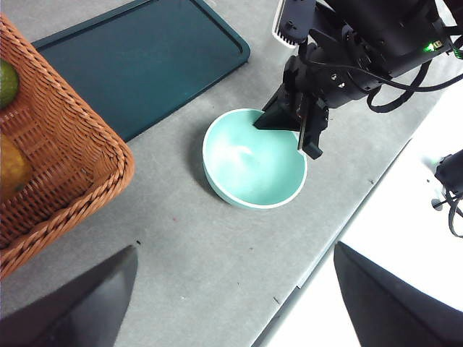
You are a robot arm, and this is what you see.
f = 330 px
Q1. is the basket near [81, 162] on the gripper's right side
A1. No

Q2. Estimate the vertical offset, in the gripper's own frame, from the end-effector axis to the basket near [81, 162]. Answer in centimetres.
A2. down 3.7

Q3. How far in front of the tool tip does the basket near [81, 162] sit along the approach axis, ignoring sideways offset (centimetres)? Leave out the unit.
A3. 21.7

